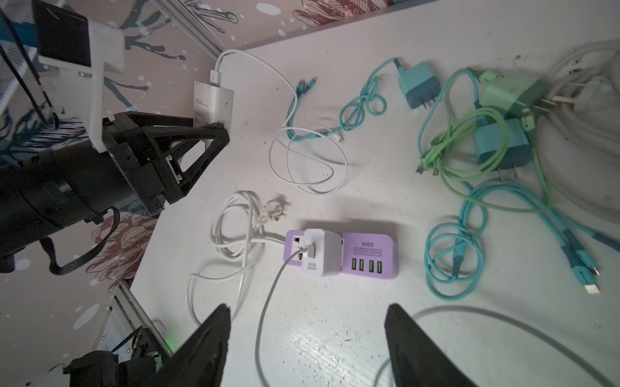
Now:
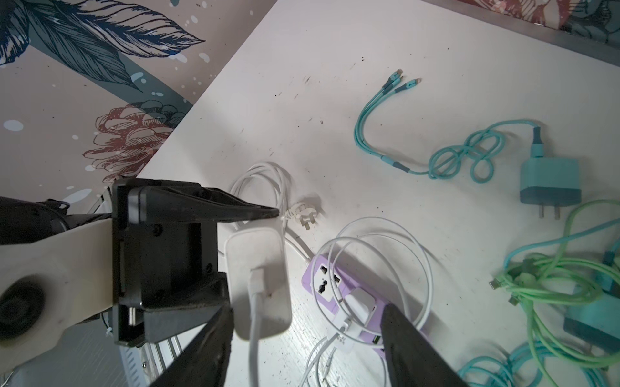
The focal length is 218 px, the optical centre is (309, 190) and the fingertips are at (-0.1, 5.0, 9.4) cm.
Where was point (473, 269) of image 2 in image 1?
[404, 173]
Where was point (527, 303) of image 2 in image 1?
[439, 163]
